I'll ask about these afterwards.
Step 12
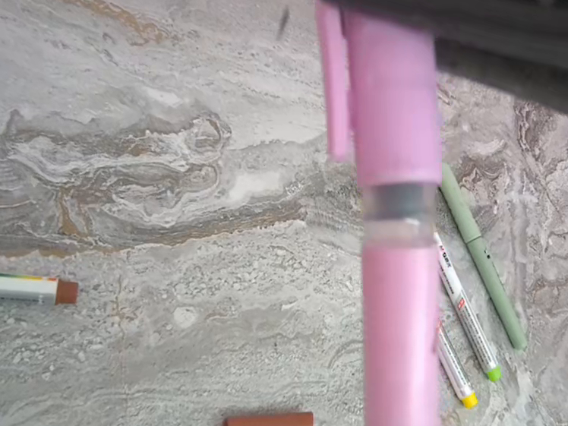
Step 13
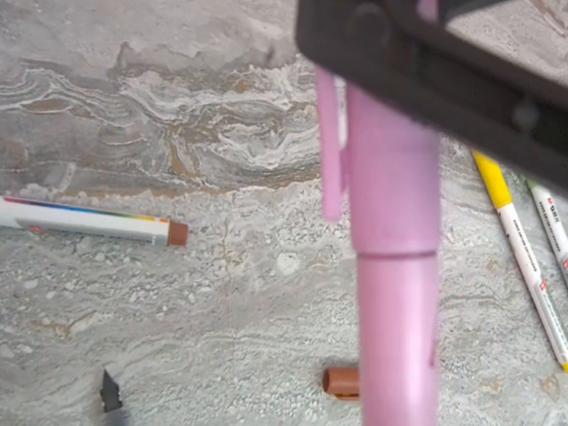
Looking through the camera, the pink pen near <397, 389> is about 6.8 centimeters away.
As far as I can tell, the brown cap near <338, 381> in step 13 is 22.9 centimeters from the camera.
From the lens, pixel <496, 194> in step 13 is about 28.2 centimeters away.
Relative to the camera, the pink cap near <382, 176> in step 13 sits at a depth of 6.9 centimeters.
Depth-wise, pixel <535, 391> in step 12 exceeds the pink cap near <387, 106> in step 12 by 25.7 centimeters.
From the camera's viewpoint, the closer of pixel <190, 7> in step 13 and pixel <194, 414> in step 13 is pixel <194, 414> in step 13.
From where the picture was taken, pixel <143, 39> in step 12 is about 31.8 centimeters away.
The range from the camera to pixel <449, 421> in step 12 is 29.4 centimeters.
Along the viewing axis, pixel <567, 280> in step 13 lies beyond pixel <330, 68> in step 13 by 21.8 centimeters.
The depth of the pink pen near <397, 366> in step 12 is 6.9 centimeters.
